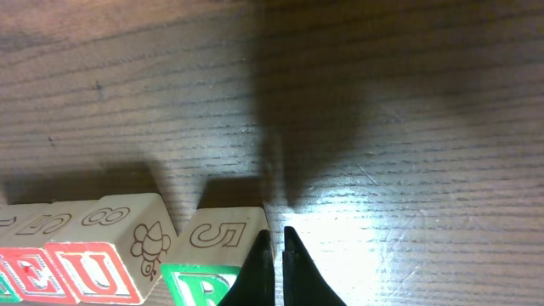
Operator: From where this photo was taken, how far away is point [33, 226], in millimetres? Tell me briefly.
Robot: The z-distance from the camera to point [33, 226] is 111mm.
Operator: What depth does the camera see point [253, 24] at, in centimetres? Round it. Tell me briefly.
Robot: From the lens, point [253, 24] is about 8cm away.
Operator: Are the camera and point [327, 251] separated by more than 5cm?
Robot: Yep
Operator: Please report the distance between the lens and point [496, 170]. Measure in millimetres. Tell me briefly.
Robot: Point [496, 170] is at a depth of 86mm.
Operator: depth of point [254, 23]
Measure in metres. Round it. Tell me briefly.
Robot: From where the picture was taken, point [254, 23] is about 0.08m away.
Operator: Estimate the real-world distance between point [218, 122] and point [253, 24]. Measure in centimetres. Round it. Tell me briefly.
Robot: The vector from point [218, 122] to point [253, 24] has a length of 3cm.
